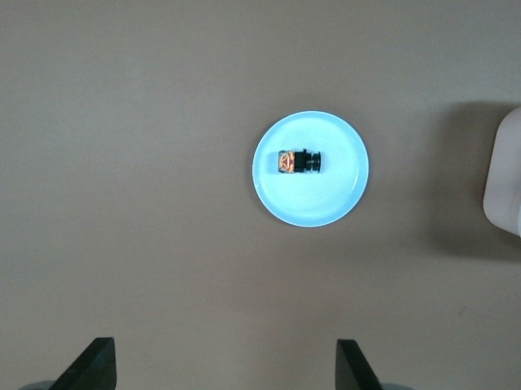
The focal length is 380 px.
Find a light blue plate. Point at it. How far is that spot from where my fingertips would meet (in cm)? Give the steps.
Where the fingertips would meet: pixel (226, 359), depth ~ 16.4 cm
Light blue plate: pixel (303, 199), depth ~ 62.5 cm
Forward = object depth - fingertip depth = 62.5 - 16.4 = 46.1 cm
Right of the fingertips ~ 9.9 cm
Down from the fingertips ~ -9.4 cm
Distance = sqrt(forward**2 + right**2 + down**2) = sqrt(46.1**2 + 9.9**2 + (-9.4)**2) = 48.1 cm
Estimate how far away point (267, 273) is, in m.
0.66
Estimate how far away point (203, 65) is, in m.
0.60
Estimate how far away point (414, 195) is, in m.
0.62
